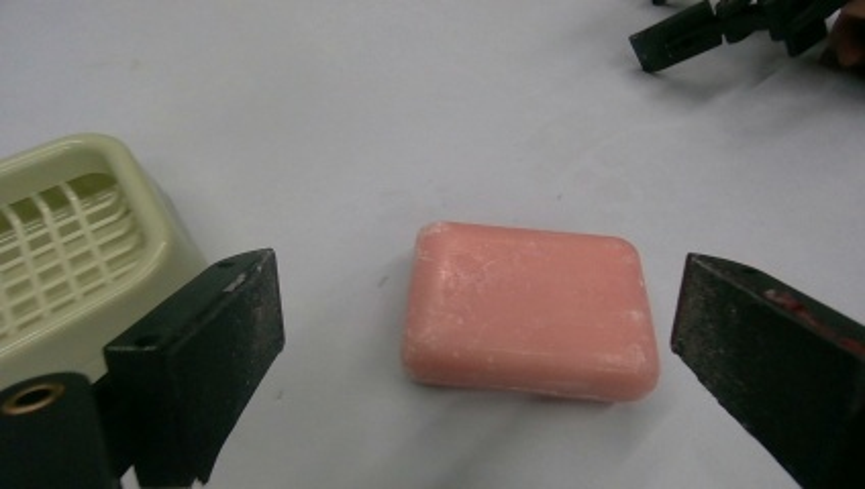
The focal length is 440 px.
longest dimension the pink soap bar at (529, 320) Answer: 74 millimetres
For my lab report, what is the width of the pink soap bar at (529, 320)? Answer: 52 millimetres
What's the distance from my viewpoint to the pink soap bar at (529, 320)? Answer: 132 millimetres
